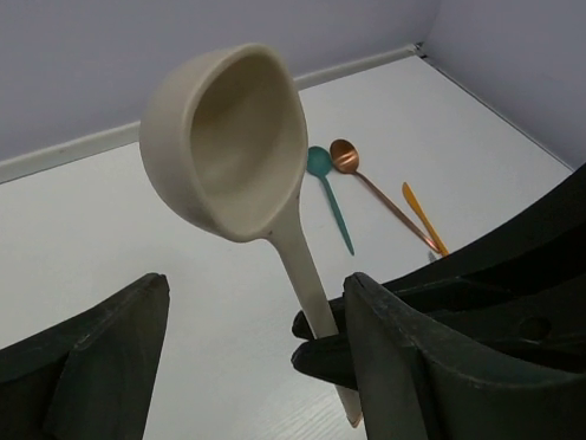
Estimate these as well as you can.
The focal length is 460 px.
What depth would a depth sensor at the camera report for pixel [403, 125] (inches)?
30.2in.

Given pixel [358, 254] and pixel [534, 324], return the one closer to the camera.
Pixel [534, 324].

For my depth test, please say which of pixel [381, 174] and pixel [196, 148] is the farther object.
Pixel [381, 174].

What's the z-distance of pixel [467, 363] from the camera (inches)?
3.0in.

What's the depth to pixel [363, 298] (inches)?
4.8in.

Give me the direct distance from pixel [534, 324] to pixel [467, 363]. Use inches.
3.0in.

